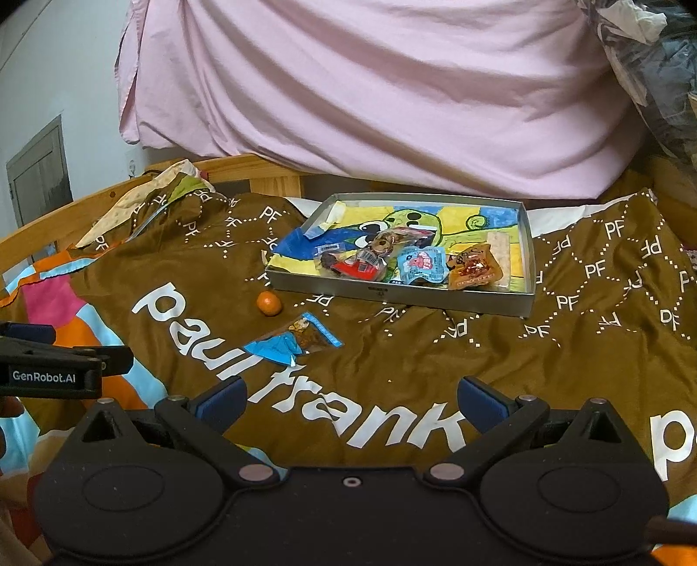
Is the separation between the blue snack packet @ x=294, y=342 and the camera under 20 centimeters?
no
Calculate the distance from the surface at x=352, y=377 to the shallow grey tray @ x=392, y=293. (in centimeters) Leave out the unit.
12.1
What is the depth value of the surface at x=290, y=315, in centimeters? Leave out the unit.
40.0
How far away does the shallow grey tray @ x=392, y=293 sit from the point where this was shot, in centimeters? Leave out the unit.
38.0
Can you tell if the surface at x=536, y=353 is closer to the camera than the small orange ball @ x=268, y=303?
yes
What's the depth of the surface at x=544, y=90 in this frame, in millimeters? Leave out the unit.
417
